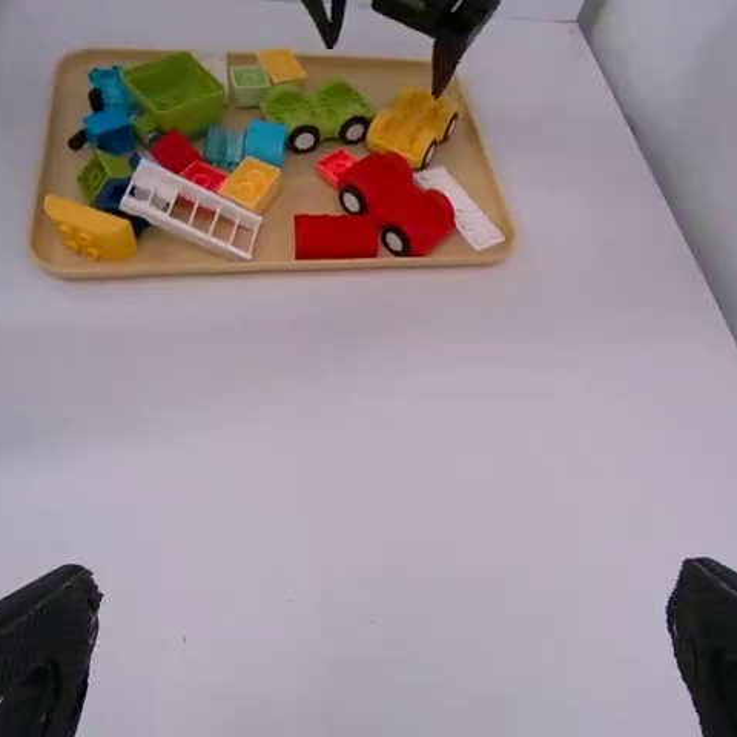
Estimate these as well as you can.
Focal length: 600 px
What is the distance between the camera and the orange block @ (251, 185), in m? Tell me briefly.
From the lens, the orange block @ (251, 185) is about 0.474 m away.

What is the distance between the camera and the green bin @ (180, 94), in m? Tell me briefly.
From the lens, the green bin @ (180, 94) is about 0.511 m away.

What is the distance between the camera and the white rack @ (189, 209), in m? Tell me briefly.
From the lens, the white rack @ (189, 209) is about 0.456 m away.

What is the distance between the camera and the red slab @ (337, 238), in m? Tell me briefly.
From the lens, the red slab @ (337, 238) is about 0.463 m away.

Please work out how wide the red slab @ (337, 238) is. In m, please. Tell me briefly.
The real width of the red slab @ (337, 238) is roughly 0.035 m.

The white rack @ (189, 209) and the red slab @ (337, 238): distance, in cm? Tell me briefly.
The Euclidean distance from the white rack @ (189, 209) to the red slab @ (337, 238) measures 11.4 cm.

